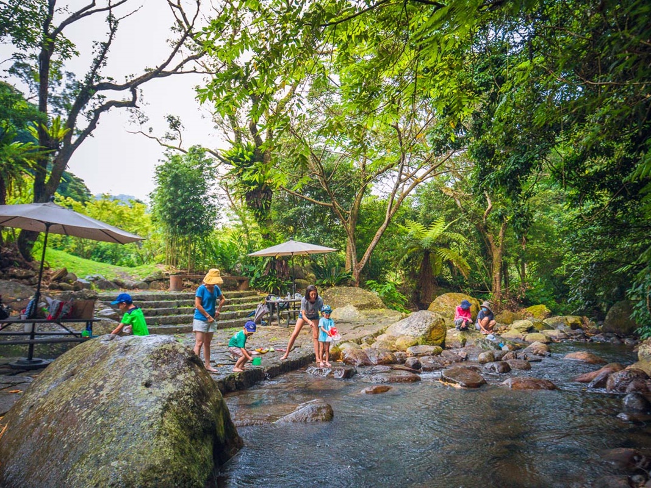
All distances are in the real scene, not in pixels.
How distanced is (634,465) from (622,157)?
5.49m

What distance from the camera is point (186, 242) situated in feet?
47.0

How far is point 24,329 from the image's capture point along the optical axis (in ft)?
22.2

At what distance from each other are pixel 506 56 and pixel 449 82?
486 cm

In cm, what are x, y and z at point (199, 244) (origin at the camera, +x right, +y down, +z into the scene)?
(-484, 3, 1462)

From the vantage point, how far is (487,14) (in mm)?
2234

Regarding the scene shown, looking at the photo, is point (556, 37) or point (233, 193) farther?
point (233, 193)

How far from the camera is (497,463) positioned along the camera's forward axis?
140 inches

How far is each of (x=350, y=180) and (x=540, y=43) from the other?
41.1 ft

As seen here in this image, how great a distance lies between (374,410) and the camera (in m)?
5.13

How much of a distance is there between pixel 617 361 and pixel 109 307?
1151 centimetres

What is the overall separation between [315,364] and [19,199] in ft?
36.4

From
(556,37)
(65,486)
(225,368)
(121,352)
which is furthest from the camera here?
(225,368)

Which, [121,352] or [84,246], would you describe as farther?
[84,246]

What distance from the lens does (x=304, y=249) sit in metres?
11.8

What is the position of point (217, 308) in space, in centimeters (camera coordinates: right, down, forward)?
(-177, 107, 625)

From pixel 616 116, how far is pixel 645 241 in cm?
604

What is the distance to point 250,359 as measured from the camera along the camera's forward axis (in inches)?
266

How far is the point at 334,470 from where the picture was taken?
3.46 metres

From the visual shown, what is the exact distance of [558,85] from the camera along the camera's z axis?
13.7 ft

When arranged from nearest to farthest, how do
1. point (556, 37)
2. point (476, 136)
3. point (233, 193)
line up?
point (556, 37) < point (476, 136) < point (233, 193)

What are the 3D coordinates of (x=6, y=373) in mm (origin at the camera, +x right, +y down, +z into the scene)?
(-4344, 1758, 5259)

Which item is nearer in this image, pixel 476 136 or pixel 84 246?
pixel 476 136
